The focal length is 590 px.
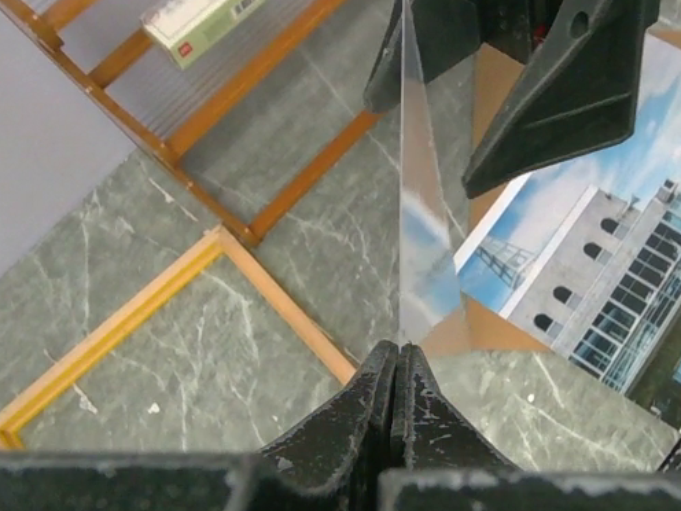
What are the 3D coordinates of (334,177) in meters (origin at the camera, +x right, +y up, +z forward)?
(-0.004, 0.092, 0.719)

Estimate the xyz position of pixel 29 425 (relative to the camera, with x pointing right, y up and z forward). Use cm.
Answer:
(-33.5, -18.6, 68.9)

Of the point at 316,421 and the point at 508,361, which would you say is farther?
the point at 508,361

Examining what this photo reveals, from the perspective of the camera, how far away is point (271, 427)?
2.046ft

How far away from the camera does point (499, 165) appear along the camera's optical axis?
9.68 inches

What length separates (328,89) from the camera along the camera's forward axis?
76.7 centimetres

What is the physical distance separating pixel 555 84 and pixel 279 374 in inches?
18.92

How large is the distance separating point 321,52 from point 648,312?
516mm

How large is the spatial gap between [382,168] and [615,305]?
0.308 metres

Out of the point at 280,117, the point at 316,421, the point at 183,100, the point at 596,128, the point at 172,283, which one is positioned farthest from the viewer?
the point at 280,117

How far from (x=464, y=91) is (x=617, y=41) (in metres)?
0.513

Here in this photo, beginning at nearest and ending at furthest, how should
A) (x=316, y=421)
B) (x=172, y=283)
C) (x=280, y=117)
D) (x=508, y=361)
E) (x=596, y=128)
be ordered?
(x=316, y=421) → (x=596, y=128) → (x=508, y=361) → (x=172, y=283) → (x=280, y=117)

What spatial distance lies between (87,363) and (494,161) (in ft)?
1.943

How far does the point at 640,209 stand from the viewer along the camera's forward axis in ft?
2.000

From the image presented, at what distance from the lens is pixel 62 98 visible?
0.699m

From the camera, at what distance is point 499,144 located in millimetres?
239

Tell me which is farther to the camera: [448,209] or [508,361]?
[448,209]

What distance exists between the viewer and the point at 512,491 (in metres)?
0.032

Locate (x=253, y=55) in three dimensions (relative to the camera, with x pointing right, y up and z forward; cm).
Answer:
(-8.9, 21.0, 65.4)

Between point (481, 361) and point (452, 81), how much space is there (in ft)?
1.154

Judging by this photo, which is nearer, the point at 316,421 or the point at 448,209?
the point at 316,421

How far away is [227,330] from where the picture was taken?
0.677 metres

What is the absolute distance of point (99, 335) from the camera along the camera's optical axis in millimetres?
701
